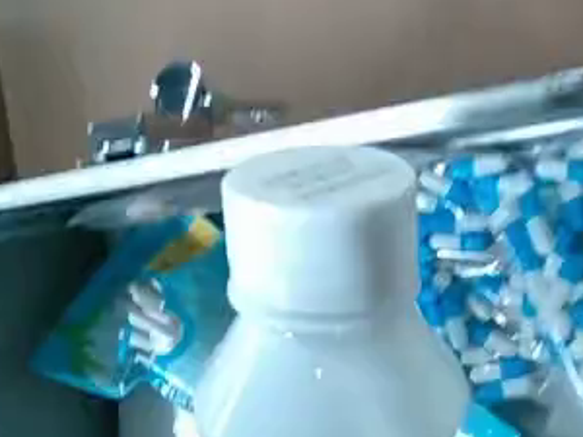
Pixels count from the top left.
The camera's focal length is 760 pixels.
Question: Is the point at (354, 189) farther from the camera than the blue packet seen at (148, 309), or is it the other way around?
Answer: The blue packet seen at (148, 309) is the more distant one.

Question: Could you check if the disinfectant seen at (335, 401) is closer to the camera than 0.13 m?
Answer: Yep

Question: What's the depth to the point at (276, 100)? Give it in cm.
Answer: 31.0 cm.

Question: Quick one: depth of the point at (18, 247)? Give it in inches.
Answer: Maybe 11.8 in.

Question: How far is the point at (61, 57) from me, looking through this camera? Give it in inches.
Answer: 14.6 in, roughly.

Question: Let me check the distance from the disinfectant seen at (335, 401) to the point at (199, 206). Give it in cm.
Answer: It's about 18.7 cm.

